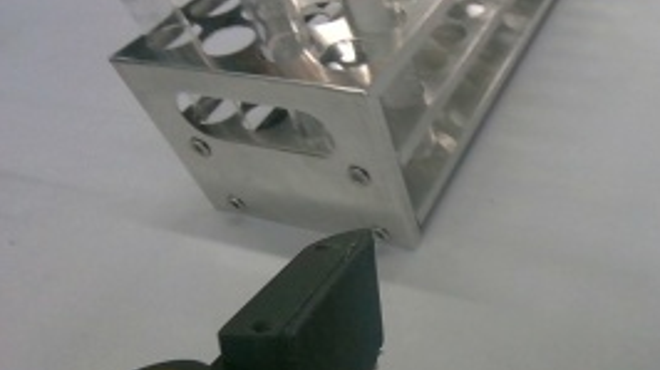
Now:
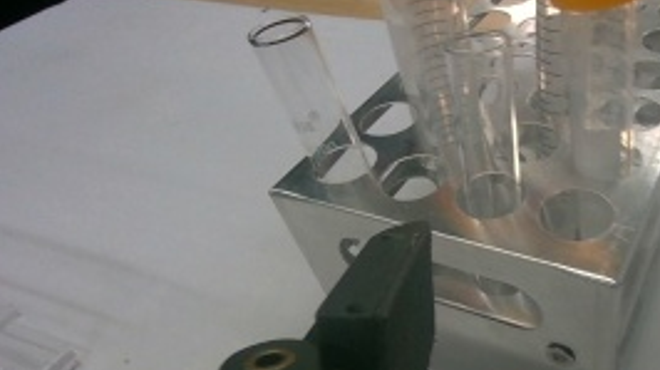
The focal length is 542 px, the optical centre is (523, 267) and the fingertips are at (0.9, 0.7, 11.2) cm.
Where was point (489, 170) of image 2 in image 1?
[286, 30]
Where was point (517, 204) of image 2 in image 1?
[304, 49]
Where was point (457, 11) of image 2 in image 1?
out of view
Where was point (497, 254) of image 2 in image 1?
[283, 84]
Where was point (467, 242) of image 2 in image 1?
[262, 77]
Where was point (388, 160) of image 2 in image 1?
[209, 30]
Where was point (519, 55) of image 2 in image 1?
out of view
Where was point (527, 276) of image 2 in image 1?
[308, 100]
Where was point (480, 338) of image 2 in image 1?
[301, 176]
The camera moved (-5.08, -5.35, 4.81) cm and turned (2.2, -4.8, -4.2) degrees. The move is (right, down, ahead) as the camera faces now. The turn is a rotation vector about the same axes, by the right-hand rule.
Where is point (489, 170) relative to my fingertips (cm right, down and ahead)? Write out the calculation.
Match in image 1: (286, 30)
Lens distortion: small
With the camera's turn undone = (286, 30) rotated by (-2.2, 4.8, 4.2) degrees = (358, 47)
Shift in x = 358 − 489 = -131 px
Pixels from centre = 358 − 523 = -165 px
Depth = (focal length × move right − pixels from centre × move ahead) ÷ shift = (542 × (-5.08) − (-165) × 4.81) ÷ (-131) = (-2753.36 − (-793.65)) ÷ (-131) = -1959.71 ÷ (-131) = 15.0 cm
Right of the camera = (x − centre x) × depth ÷ focal length = (489 − 523) × 15.0 ÷ 542 = -0.9 cm
Down from the camera = (y − centre y) × depth ÷ focal length = (170 − 267) × 15.0 ÷ 542 = -2.7 cm
From the fingertips = (right, down, depth) − fingertips = (-0.9, -2.7, 15.0) − (0.9, 0.7, 11.2) = (-1.8, -3.4, 3.8) cm
Is that point where the fingertips would close? no
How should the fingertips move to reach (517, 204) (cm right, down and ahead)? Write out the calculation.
Match in image 1: (304, 49)
Lens distortion: small
With the camera's turn undone = (304, 49) rotated by (-2.2, 4.8, 4.2) degrees = (373, 65)
Shift in x = 373 − 517 = -144 px
Pixels from centre = 373 − 523 = -150 px
Depth = (focal length × move right − pixels from centre × move ahead) ÷ shift = (542 × (-5.08) − (-150) × 4.81) ÷ (-144) = (-2753.36 − (-721.5)) ÷ (-144) = -2031.86 ÷ (-144) = 14.1 cm
Right of the camera = (x − centre x) × depth ÷ focal length = (517 − 523) × 14.1 ÷ 542 = -0.2 cm
Down from the camera = (y − centre y) × depth ÷ focal length = (204 − 267) × 14.1 ÷ 542 = -1.6 cm
From the fingertips = (right, down, depth) − fingertips = (-0.2, -1.6, 14.1) − (0.9, 0.7, 11.2) = (-1.1, -2.3, 2.9) cm
Is that point where the fingertips would close? no
